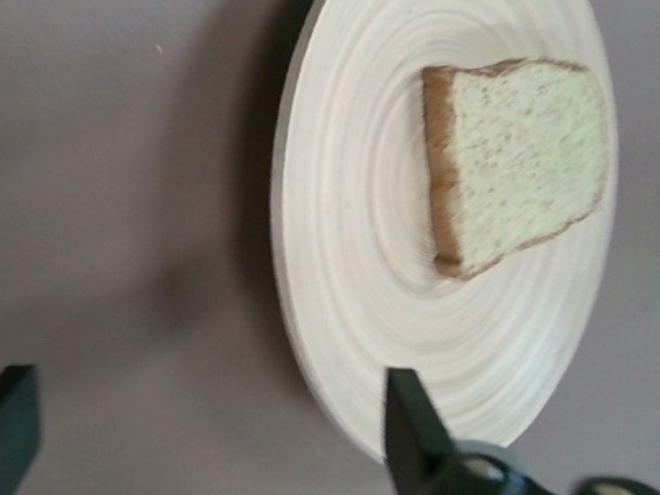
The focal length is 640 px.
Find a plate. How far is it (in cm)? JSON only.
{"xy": [360, 263], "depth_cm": 30.8}
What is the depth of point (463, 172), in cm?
34.2
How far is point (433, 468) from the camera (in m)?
0.115
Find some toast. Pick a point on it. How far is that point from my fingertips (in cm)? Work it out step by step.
Where the fingertips would meet: pixel (212, 409), depth ~ 16.4 cm
Toast: pixel (520, 164), depth ~ 36.9 cm
Forward = object depth - fingertip depth = 36.9 - 16.4 = 20.5 cm
Right of the fingertips ~ 16.7 cm
Down from the fingertips ~ -6.6 cm
Total distance = sqrt(forward**2 + right**2 + down**2) = sqrt(20.5**2 + 16.7**2 + (-6.6)**2) = 27.3 cm
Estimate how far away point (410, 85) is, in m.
0.335
